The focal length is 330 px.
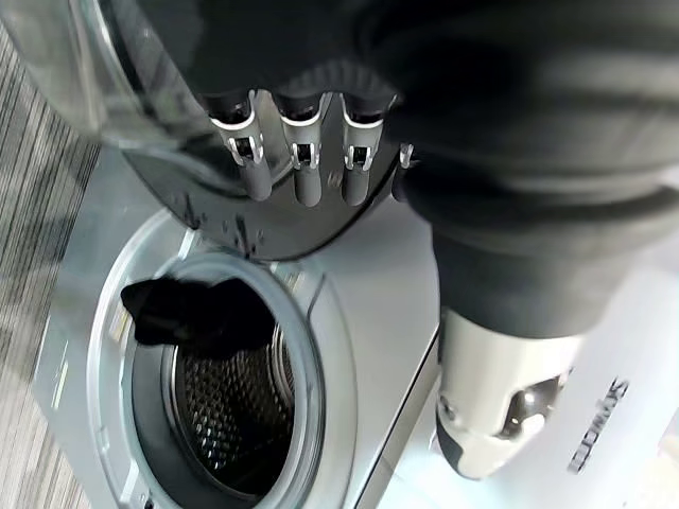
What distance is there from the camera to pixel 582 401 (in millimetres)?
229

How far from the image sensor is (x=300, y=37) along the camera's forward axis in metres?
0.061

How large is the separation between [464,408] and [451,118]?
0.081m

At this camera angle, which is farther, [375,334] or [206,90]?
[375,334]

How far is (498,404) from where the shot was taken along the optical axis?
0.297 feet

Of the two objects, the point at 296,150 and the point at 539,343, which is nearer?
the point at 539,343

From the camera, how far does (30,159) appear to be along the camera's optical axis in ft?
1.639

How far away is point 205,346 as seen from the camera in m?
0.454

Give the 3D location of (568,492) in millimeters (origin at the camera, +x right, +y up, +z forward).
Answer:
(152, -152, 228)

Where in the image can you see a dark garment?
(196, 313)

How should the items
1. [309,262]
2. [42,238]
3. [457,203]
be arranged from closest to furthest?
[457,203]
[309,262]
[42,238]

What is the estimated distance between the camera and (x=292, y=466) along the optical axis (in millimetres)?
328

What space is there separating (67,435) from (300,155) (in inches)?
24.98

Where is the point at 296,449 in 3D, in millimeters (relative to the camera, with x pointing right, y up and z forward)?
(-52, -175, 328)

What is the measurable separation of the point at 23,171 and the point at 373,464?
0.647m

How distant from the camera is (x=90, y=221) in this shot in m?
0.521

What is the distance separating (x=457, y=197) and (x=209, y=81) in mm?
65

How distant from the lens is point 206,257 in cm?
42.4
